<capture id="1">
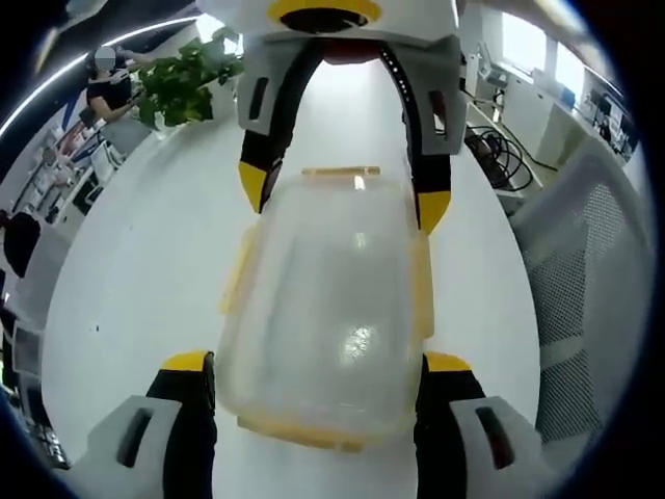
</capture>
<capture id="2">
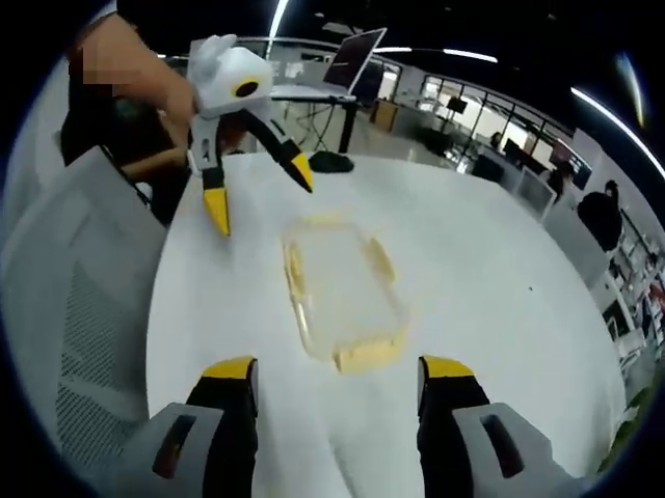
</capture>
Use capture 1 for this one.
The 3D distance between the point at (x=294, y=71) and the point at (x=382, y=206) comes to 12.9 centimeters.
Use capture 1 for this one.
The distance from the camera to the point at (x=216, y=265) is 22.1 centimeters.
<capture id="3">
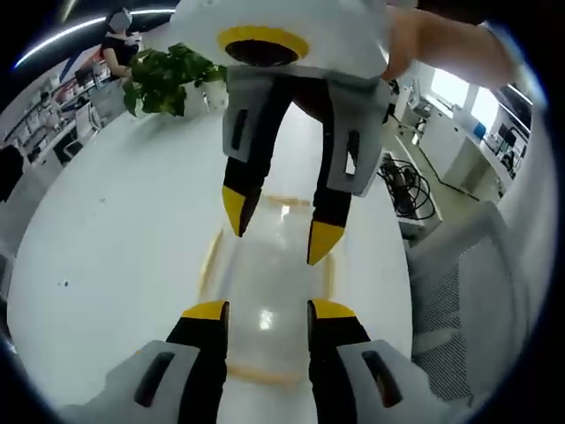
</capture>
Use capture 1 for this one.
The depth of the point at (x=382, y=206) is 18.3 centimeters.
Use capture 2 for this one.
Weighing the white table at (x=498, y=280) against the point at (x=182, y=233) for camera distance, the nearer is the point at (x=182, y=233).
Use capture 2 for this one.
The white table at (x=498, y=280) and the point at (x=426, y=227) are 16.5 centimeters apart.
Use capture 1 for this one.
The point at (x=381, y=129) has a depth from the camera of 31.8 centimeters.
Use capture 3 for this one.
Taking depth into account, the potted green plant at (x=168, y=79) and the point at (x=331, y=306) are 56.5 centimeters apart.
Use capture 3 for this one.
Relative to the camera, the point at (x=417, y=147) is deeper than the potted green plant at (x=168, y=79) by 176.4 centimeters.
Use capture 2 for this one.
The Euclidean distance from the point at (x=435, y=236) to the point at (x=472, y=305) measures 13.9 centimeters.
